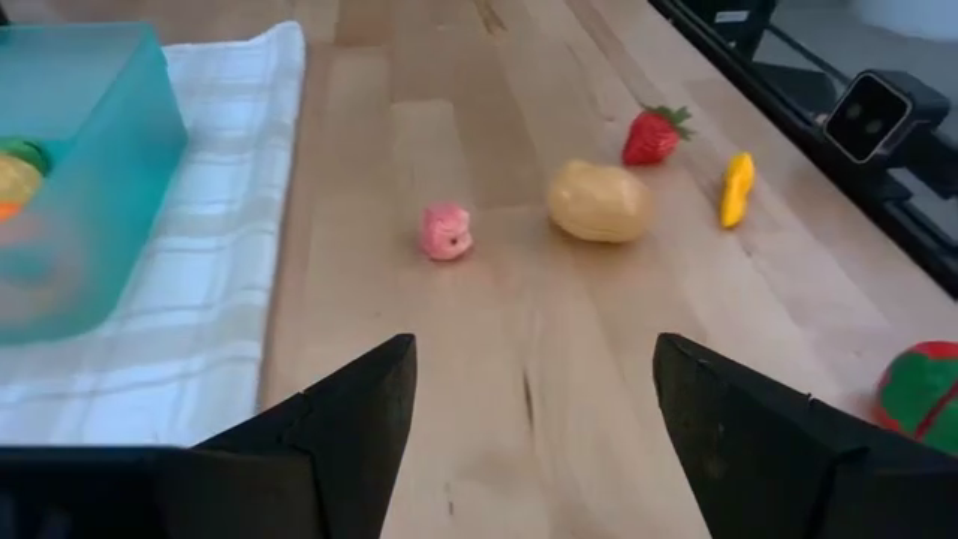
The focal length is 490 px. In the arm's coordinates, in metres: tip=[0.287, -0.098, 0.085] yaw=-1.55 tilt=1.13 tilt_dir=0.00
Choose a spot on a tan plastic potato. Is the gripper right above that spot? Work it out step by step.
Tan plastic potato: at (600, 202)
Going straight down, the gripper lands at: (501, 506)
Gap right in the picture ≈ 0.051 m
Gap up in the picture ≈ 0.133 m
Picture right, in the arm's axes = (cos(yaw), sin(yaw)) = (cos(-1.55), sin(-1.55)) = (0.021, -1.000)
Picture up, in the arm's axes = (-sin(yaw), cos(yaw)) = (1.000, 0.021)
Move = gap right × picture right + gap up × picture up = 0.051 × (0.021, -1.000) + 0.133 × (1.000, 0.021) = (0.134, -0.048) m
New position = tip + move = (0.287, -0.098) + (0.134, -0.048) = (0.421, -0.146) m
Distance to move = √(0.134² + (-0.048)²) = 0.142 m
Lined up (within 0.02 m)? 0.142 ≥ 0.02, so no
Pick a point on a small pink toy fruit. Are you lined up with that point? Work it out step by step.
Small pink toy fruit: at (446, 232)
Going straight down, the gripper lands at: (501, 506)
Gap right in the picture ≈ -0.026 m
Gap up in the picture ≈ 0.124 m
Picture right, in the arm's axes = (cos(yaw), sin(yaw)) = (cos(-1.55), sin(-1.55)) = (0.021, -1.000)
Picture up, in the arm's axes = (-sin(yaw), cos(yaw)) = (1.000, 0.021)
Move = gap right × picture right + gap up × picture up = -0.026 × (0.021, -1.000) + 0.124 × (1.000, 0.021) = (0.123, 0.029) m
New position = tip + move = (0.287, -0.098) + (0.123, 0.029) = (0.410, -0.069) m
Distance to move = √(0.123² + 0.029²) = 0.126 m
Lined up (within 0.02 m)? 0.126 ≥ 0.02, so no
